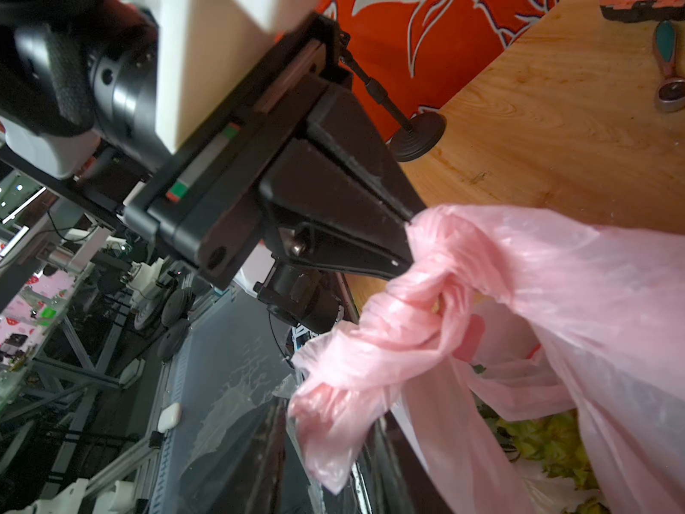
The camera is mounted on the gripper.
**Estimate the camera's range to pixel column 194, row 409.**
593 mm

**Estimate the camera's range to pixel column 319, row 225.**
100 mm

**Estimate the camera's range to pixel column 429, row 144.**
558 mm

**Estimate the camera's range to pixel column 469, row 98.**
568 mm

